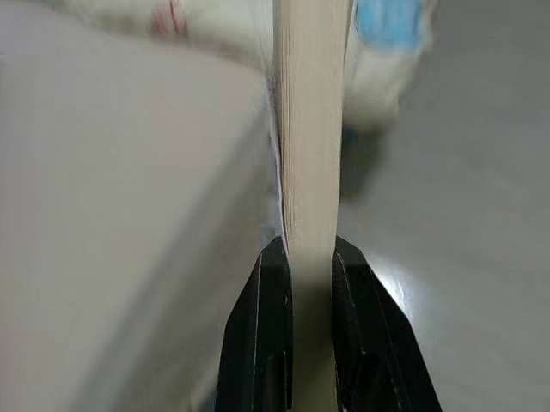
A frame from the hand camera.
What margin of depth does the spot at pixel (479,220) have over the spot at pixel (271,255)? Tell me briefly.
72.6 centimetres.
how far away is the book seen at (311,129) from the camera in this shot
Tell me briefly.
It's 8.3 centimetres away.
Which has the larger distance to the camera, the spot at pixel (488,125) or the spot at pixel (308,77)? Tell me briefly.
Looks like the spot at pixel (488,125).
